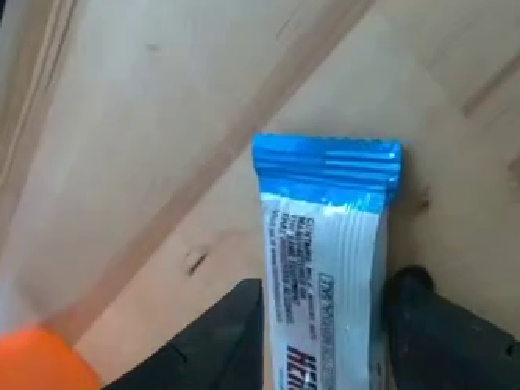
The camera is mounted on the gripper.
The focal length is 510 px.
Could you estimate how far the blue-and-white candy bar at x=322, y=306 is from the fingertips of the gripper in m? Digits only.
0.016
